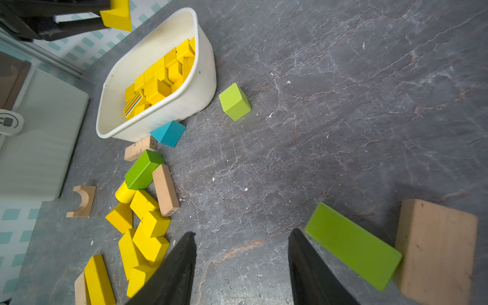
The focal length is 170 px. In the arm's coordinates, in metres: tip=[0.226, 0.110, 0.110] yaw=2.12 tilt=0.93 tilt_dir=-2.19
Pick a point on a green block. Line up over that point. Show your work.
Green block: at (366, 254)
Spot straight below the gripper: (286, 232)
Offset right in the picture ≈ 0.064 m
Offset up in the picture ≈ -0.010 m
Picture right, in the arm's axes = (cos(yaw), sin(yaw)) = (cos(2.12), sin(2.12)) = (-0.522, 0.853)
Picture up, in the arm's axes = (-sin(yaw), cos(yaw)) = (-0.853, -0.522)
Move = offset right × picture right + offset up × picture up = 0.064 × (-0.522, 0.853) + (-0.010) × (-0.853, -0.522) = (-0.025, 0.060) m
Target = tip + move = (0.226, 0.110) + (-0.025, 0.060) = (0.201, 0.170) m
Length of the move = √((-0.025)² + 0.060²) = 0.065 m
Lined up before the move (within 0.02 m)? 0.065 ≥ 0.02, so no
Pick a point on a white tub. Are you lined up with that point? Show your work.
White tub: at (192, 97)
Spot straight below the gripper: (286, 232)
Offset right in the picture ≈ -0.111 m
Offset up in the picture ≈ 0.166 m
Picture right, in the arm's axes = (cos(yaw), sin(yaw)) = (cos(2.12), sin(2.12)) = (-0.522, 0.853)
Picture up, in the arm's axes = (-sin(yaw), cos(yaw)) = (-0.853, -0.522)
Move = offset right × picture right + offset up × picture up = -0.111 × (-0.522, 0.853) + 0.166 × (-0.853, -0.522) = (-0.084, -0.181) m
Target = tip + move = (0.226, 0.110) + (-0.084, -0.181) = (0.142, -0.071) m
Length of the move = √((-0.084)² + (-0.181)²) = 0.200 m
Lined up (within 0.02 m)? 0.200 ≥ 0.02, so no
